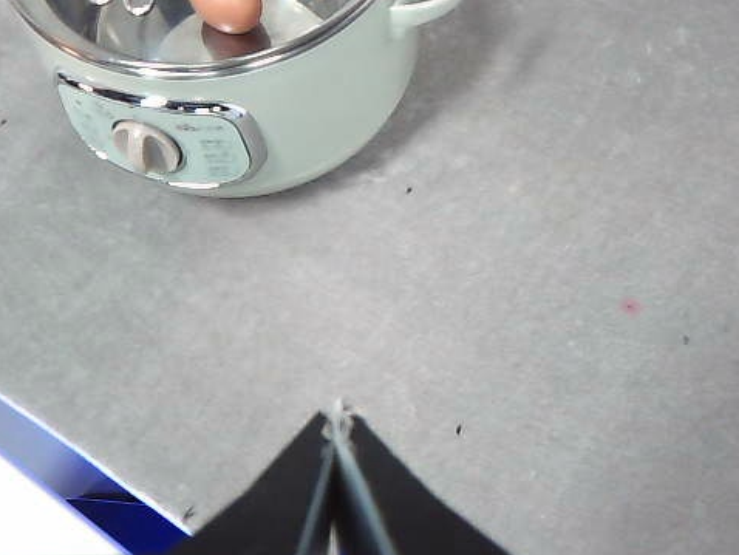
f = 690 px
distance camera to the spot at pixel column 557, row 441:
0.40 m
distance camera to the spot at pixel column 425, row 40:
0.52 m
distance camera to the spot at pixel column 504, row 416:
0.41 m
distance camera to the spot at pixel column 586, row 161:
0.48 m
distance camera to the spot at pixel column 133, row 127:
0.37 m
